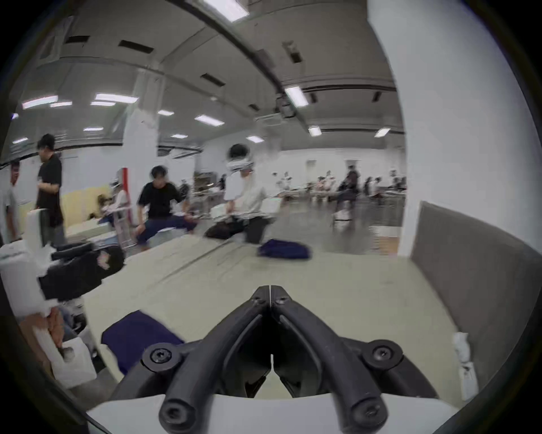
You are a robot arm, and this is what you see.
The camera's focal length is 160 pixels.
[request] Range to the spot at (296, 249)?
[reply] About 1.01 meters
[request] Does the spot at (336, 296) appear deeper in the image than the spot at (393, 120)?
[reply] No
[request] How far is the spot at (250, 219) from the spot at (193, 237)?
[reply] About 0.59 meters
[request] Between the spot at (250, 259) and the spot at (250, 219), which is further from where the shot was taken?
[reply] The spot at (250, 219)
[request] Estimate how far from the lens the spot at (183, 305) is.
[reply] About 0.54 meters
